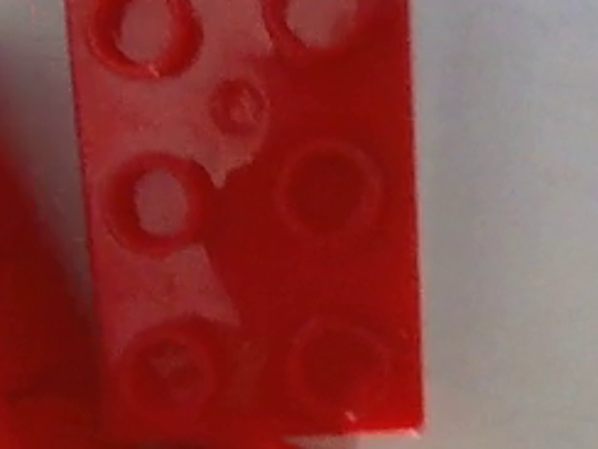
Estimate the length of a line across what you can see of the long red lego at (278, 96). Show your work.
Physical span ≈ 3.0 cm
Opposite edges: (77, 104), (410, 92)
Apparent span = √((410 − 77)² + (104 − 92)²) = 333 px
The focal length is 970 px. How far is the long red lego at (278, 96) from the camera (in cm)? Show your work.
Distance = focal length × physical span / apparent span = 970 × 3.0 / 333 = 8.7 cm
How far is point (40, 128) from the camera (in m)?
0.112
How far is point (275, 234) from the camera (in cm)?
8.8
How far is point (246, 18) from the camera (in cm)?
8.4
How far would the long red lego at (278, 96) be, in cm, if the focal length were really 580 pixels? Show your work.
Distance = focal length × physical span / apparent span = 580 × 3.0 / 333 = 5.2 cm
